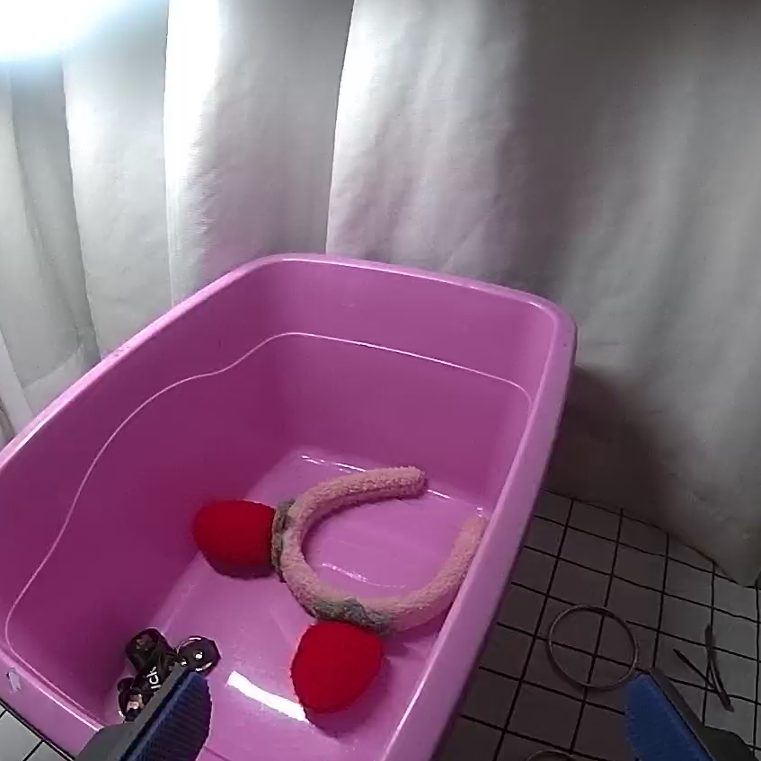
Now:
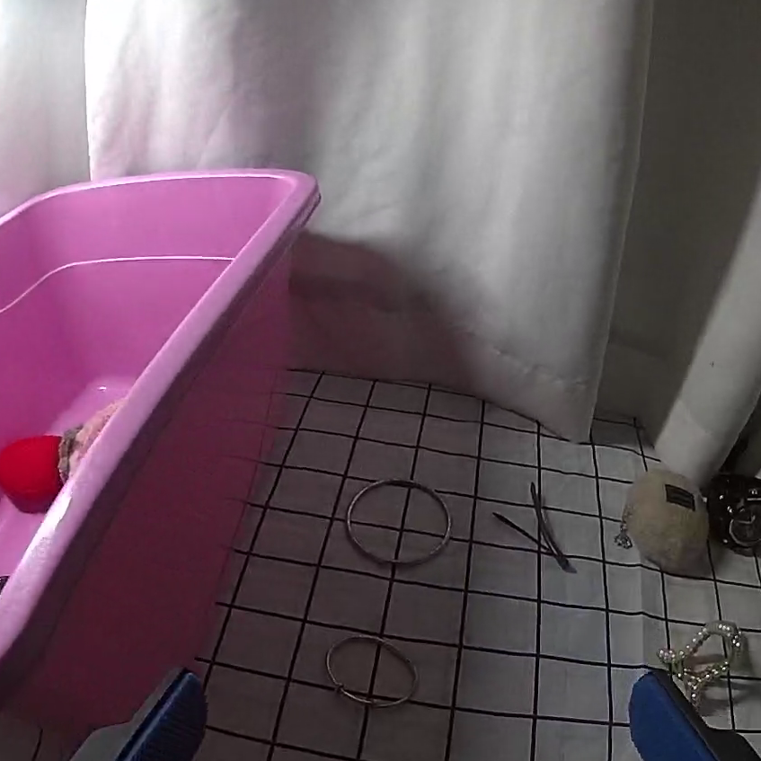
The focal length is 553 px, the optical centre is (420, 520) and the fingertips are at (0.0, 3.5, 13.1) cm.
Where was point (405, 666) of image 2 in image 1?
out of view
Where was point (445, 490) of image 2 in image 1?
[634, 621]
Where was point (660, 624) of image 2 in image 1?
out of view
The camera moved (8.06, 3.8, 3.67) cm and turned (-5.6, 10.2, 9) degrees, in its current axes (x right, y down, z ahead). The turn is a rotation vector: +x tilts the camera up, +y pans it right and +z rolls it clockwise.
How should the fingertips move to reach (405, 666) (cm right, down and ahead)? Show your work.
Same point in image 1: out of view, so can't triangulate
Estimated depth ≈ 31.2 cm
Right of the camera ≈ -0.8 cm
Down from the camera ≈ 8.5 cm
From the fingertips = (right, down, depth) - fingertips = (-0.8, 8.5, 31.2) - (0.0, 3.5, 13.1) = (-0.8, 5.0, 18.1) cm
If I closed now, would that point be between the fingertips? no
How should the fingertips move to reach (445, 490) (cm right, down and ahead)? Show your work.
Same point in image 1: (634, 621)
Lens distortion: too large to triangulate
Estimated depth ≈ 39.4 cm
Right of the camera = (x - centre x) * depth / focal length = (445 - 420) * 39.4 / 553 = 1.8 cm
Down from the camera = (y - centre y) * depth / focal length = (490 - 520) * 39.4 / 553 = -2.1 cm
From the fingertips = (right, down, depth) - fingertips = (1.8, -2.1, 39.4) - (0.0, 3.5, 13.1) = (1.8, -5.6, 26.3) cm
If I closed now, would that point be between the fingertips? no
